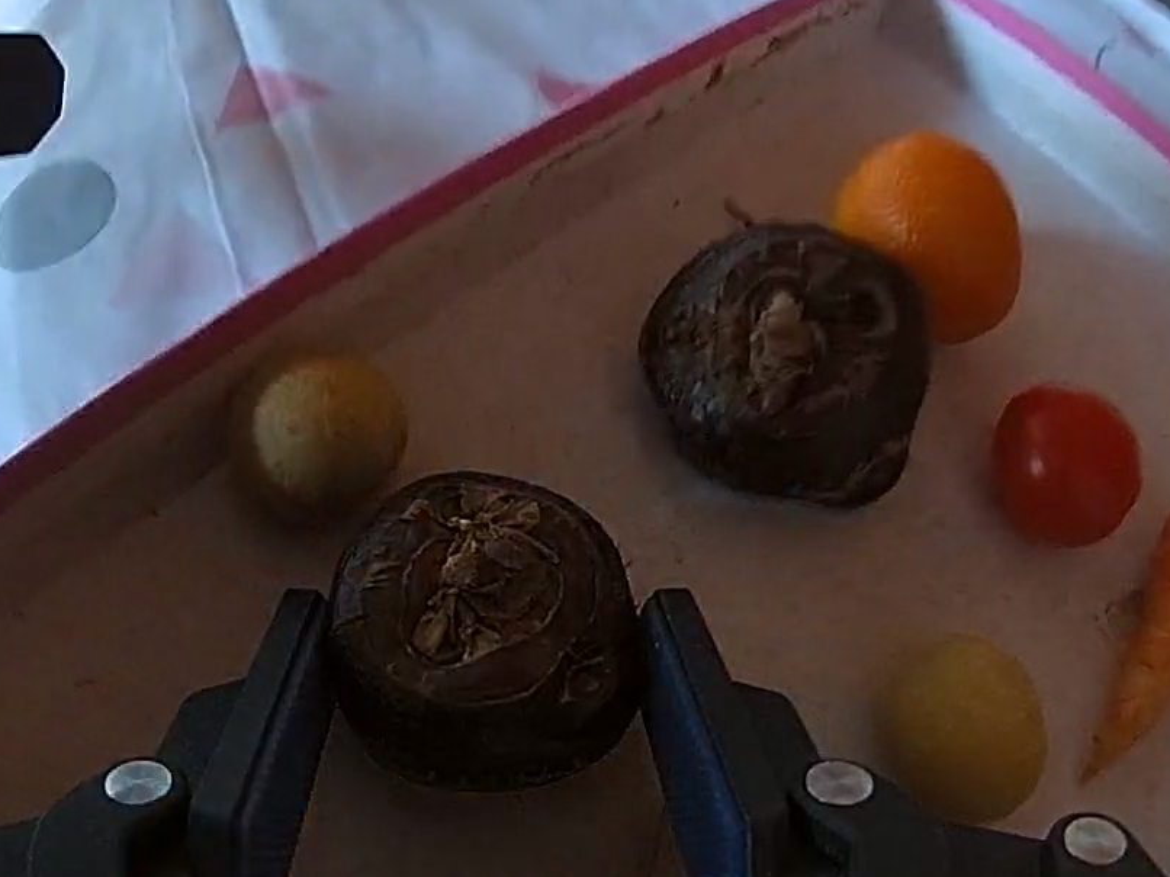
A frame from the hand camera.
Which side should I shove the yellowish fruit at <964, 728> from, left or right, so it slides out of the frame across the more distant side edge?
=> right
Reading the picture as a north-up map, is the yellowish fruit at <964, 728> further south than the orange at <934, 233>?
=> yes
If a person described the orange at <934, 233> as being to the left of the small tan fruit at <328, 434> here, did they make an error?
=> yes
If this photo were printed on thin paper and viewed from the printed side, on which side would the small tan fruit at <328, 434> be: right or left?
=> left
